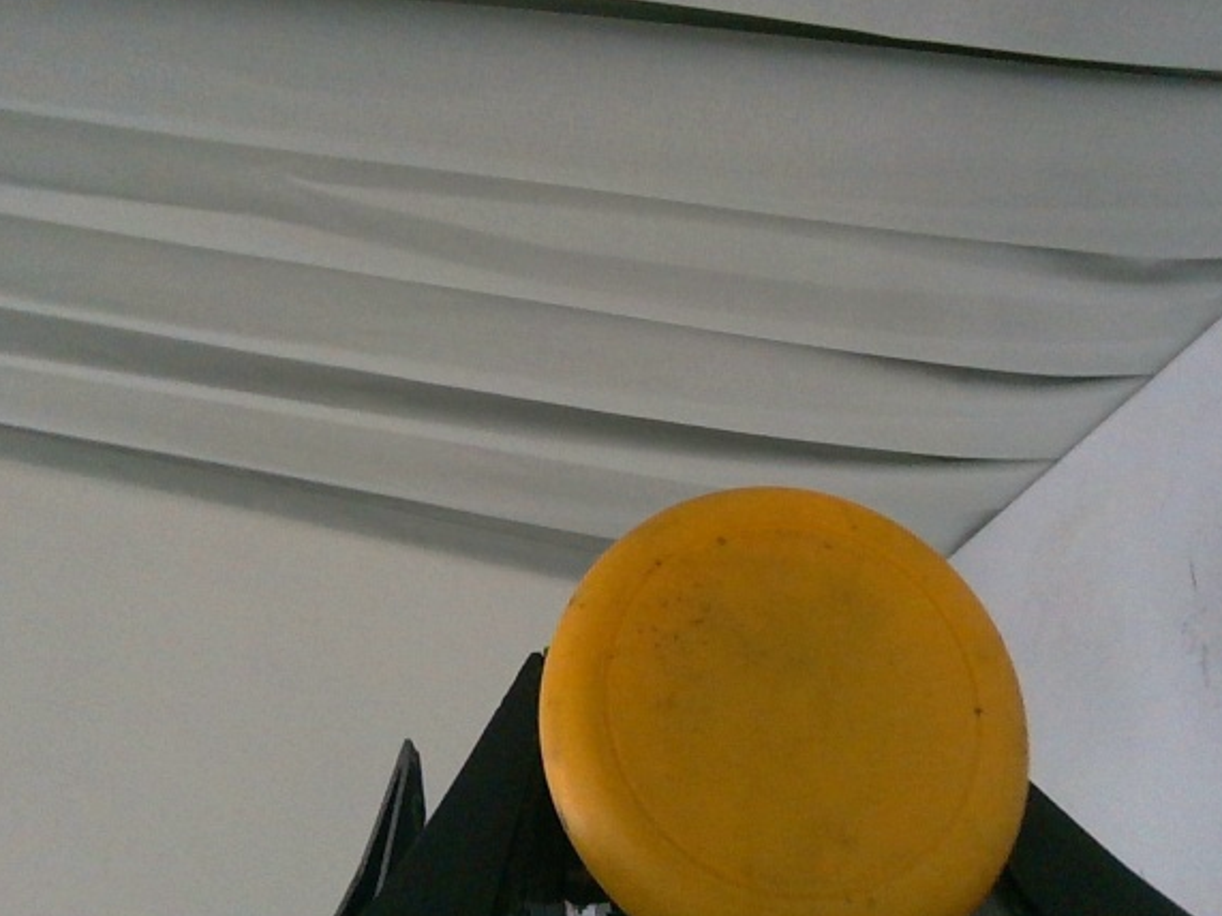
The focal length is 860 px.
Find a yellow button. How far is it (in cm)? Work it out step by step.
Pixel: (786, 728)
Endpoints: (542, 730), (1024, 730)
Apparent size = 1024 - 542 = 482 px
Physical size ~ 3.8 cm
Distance = focal length * physical size / apparent size = 860 * 3.8 / 482 = 6.8 cm
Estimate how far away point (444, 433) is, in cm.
71.3
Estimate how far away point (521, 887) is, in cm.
6.7
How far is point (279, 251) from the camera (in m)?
0.51
